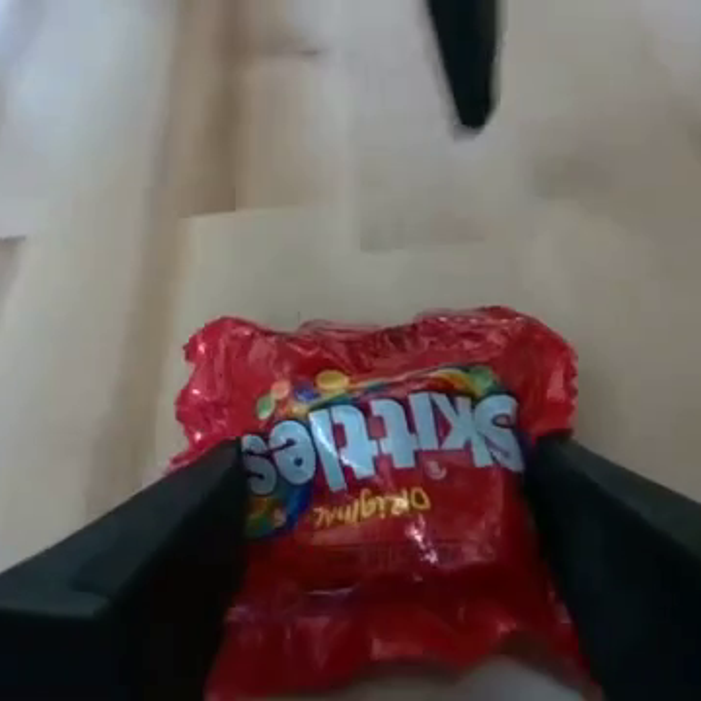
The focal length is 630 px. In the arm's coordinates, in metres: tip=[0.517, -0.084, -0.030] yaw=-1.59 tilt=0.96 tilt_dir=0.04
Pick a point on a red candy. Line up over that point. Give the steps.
Red candy: at (378, 487)
Spot straight below the gripper: (393, 467)
Offset right in the image ≈ -0.002 m
Offset up in the image ≈ -0.007 m
Image right, in the arm's axes = (cos(yaw), sin(yaw)) = (cos(-1.59), sin(-1.59)) = (-0.019, -1.000)
Image up, in the arm's axes = (-sin(yaw), cos(yaw)) = (1.000, -0.019)
Move = offset right × image right + offset up × image up = -0.002 × (-0.019, -1.000) + (-0.007) × (1.000, -0.019) = (-0.007, 0.002) m
Goal = tip + move = (0.517, -0.084) + (-0.007, 0.002) = (0.510, -0.082) m
Distance to move = √((-0.007)² + 0.002²) = 0.007 m
Already lined up (within 0.02 m)? 0.007 < 0.02, so yes
